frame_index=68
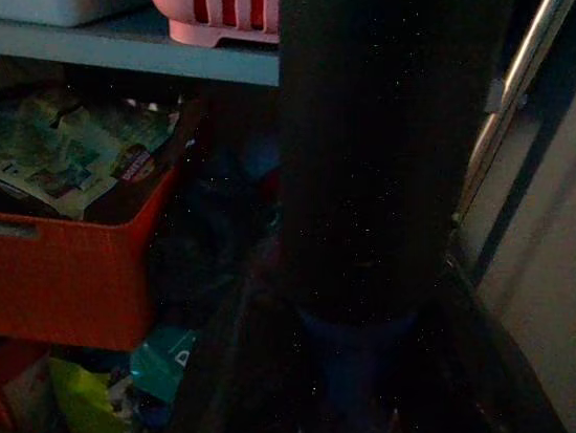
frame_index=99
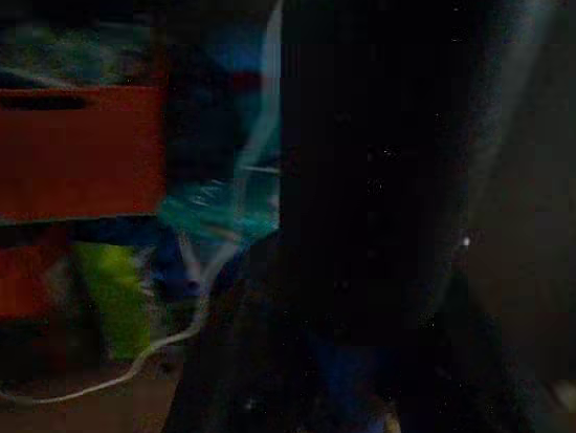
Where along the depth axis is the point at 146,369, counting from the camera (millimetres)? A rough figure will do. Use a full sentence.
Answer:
The distance between the lens and the point at 146,369 is 962mm.
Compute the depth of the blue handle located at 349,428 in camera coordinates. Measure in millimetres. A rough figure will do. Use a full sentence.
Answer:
The z-distance from the camera to the blue handle located at 349,428 is 81mm.
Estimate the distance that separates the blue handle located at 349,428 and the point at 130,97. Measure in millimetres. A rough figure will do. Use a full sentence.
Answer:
Between the blue handle located at 349,428 and the point at 130,97, the distance is 527mm.
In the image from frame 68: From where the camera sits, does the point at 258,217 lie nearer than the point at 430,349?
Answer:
nope
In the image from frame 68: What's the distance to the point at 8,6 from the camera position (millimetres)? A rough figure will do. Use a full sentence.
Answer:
Looking through the camera, the point at 8,6 is about 313mm away.
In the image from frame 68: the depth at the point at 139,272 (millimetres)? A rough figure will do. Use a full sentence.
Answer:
The range from the camera to the point at 139,272 is 434mm.
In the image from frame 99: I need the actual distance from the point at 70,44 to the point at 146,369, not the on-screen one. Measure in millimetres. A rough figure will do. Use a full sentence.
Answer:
Measured in 3D, the distance from the point at 70,44 to the point at 146,369 is 676mm.
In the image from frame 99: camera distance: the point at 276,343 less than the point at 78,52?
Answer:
yep
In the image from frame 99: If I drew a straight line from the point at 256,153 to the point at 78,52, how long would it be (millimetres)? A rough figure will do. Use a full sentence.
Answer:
The point at 256,153 and the point at 78,52 are 291mm apart.
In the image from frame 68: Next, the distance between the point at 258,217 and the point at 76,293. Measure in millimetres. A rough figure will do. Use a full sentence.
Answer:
The estimated distance from the point at 76,293 to the point at 258,217 is 210mm.
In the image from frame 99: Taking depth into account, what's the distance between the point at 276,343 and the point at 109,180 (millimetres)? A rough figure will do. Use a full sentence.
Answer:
The vector from the point at 276,343 to the point at 109,180 has a length of 608mm.
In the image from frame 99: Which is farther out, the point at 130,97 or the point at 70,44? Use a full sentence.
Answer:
Of the pair the point at 130,97 and the point at 70,44, the one farther out is the point at 70,44.
